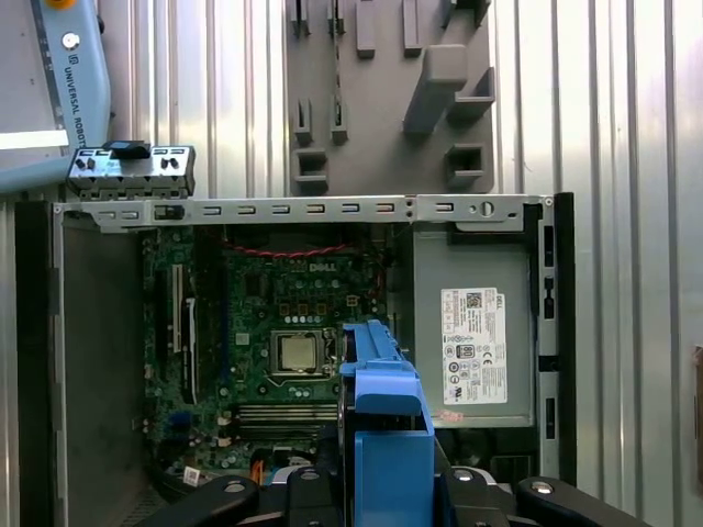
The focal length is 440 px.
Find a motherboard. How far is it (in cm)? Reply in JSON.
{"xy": [243, 321], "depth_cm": 43.0}
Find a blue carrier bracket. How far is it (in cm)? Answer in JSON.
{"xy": [393, 460], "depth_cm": 11.3}
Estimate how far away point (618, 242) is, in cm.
44.6
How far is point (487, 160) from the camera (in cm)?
44.1
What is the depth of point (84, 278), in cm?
31.6
